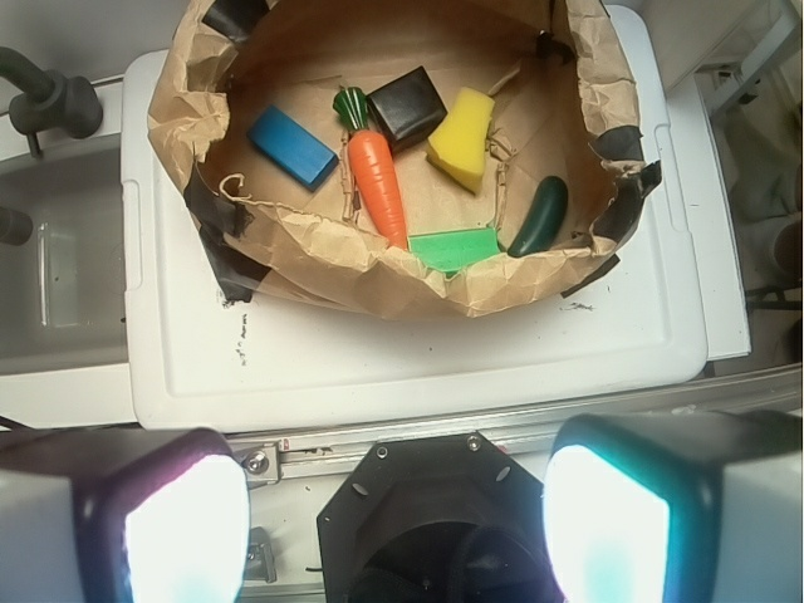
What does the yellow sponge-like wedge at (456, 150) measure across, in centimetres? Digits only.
3.7
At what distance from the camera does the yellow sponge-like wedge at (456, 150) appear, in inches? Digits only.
11.1
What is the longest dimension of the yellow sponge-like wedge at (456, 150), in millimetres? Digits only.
63
